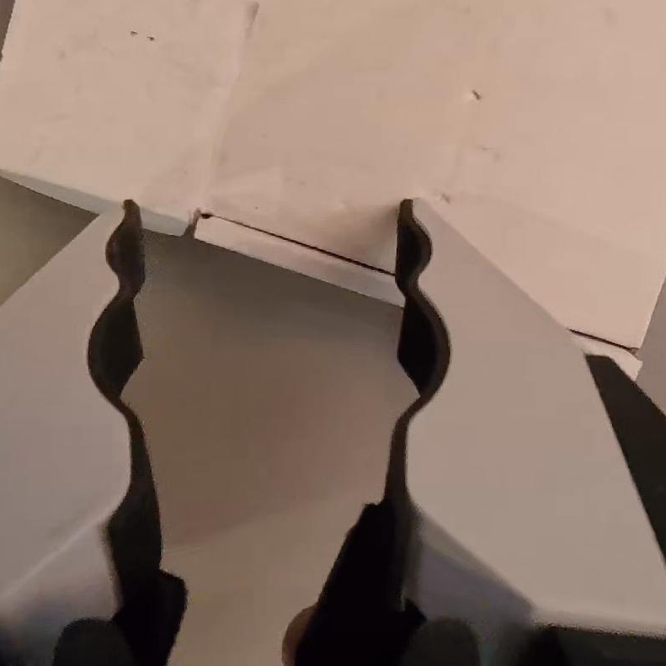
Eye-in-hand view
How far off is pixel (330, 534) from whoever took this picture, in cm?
Somewhere near 22.1 cm.
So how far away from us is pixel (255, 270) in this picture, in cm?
I'd say 20.7 cm.
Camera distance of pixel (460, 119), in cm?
The depth is 15.0 cm.
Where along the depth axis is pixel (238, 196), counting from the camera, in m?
Maybe 0.153 m.
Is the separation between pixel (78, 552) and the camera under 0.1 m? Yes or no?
Yes
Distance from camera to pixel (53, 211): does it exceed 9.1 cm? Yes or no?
Yes
